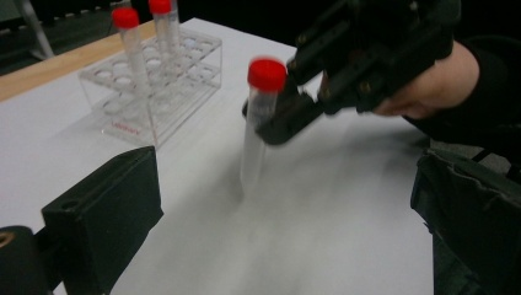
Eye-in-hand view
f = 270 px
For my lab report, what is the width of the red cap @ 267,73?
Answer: 2.0 cm
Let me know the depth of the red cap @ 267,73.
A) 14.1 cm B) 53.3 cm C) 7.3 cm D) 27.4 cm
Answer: A
